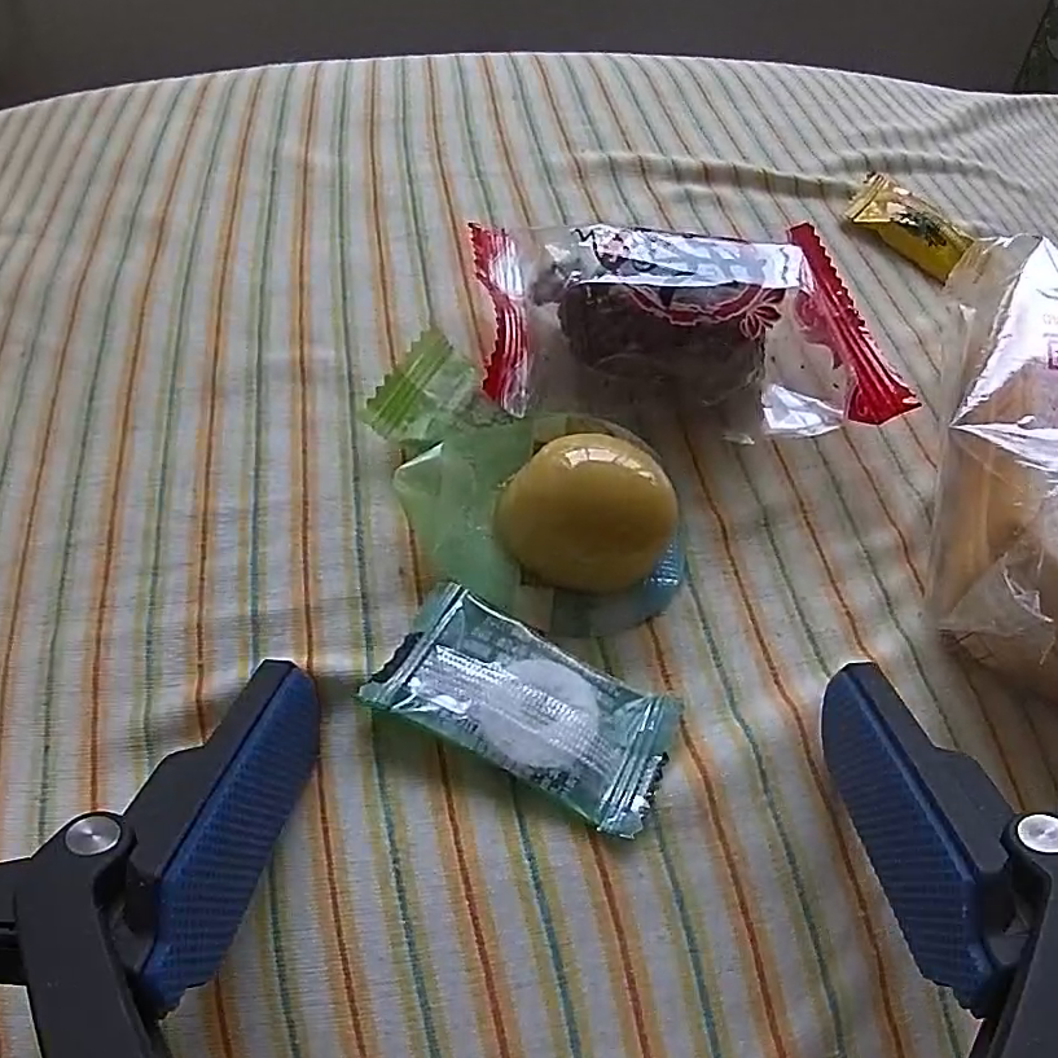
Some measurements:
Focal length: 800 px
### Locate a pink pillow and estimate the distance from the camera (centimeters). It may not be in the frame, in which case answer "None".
None

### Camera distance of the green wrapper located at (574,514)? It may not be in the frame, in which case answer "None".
12.4 centimetres

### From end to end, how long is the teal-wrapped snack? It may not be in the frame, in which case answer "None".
4.5 centimetres

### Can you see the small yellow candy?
yes

